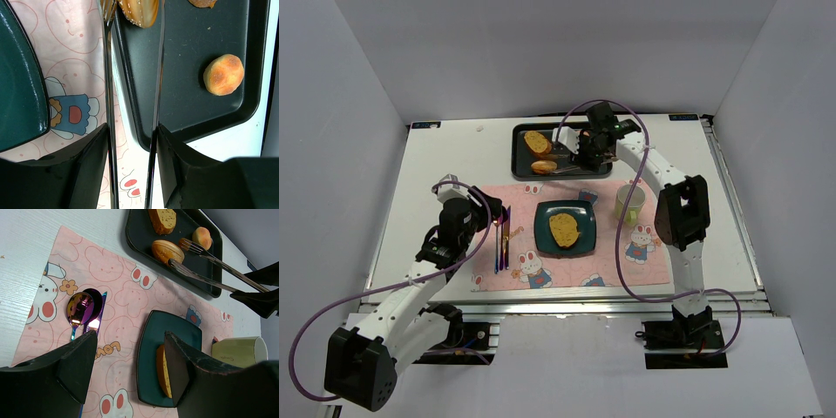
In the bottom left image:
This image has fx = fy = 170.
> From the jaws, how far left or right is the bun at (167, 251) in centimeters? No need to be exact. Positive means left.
-7
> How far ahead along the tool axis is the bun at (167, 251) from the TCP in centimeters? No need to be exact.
24
